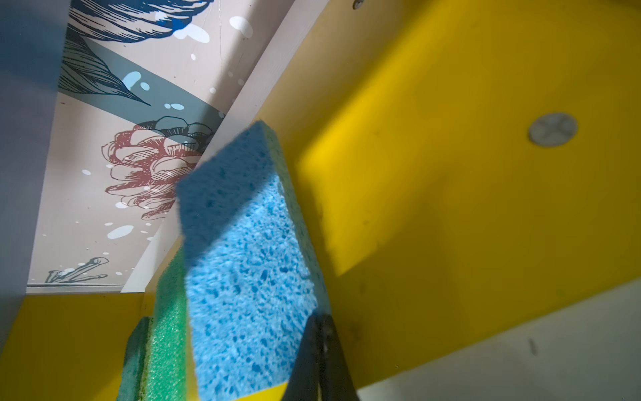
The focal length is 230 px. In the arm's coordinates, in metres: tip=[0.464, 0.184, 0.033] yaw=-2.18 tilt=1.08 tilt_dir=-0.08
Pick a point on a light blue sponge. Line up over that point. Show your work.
Light blue sponge: at (243, 263)
Spot straight below the gripper: (332, 325)
Error right in the picture ≈ -0.034 m
Error up in the picture ≈ 0.025 m
Picture right, in the arm's axes = (cos(yaw), sin(yaw)) = (cos(-2.18), sin(-2.18)) = (-0.572, -0.820)
Picture up, in the arm's axes = (-sin(yaw), cos(yaw)) = (0.820, -0.572)
Move = error right × picture right + error up × picture up = -0.034 × (-0.572, -0.820) + 0.025 × (0.820, -0.572) = (0.040, 0.014) m
New position = tip + move = (0.464, 0.184) + (0.040, 0.014) = (0.504, 0.198) m
Distance to move = √(0.040² + 0.014²) = 0.042 m
Lined up before the move (within 0.02 m)? 0.042 ≥ 0.02, so no
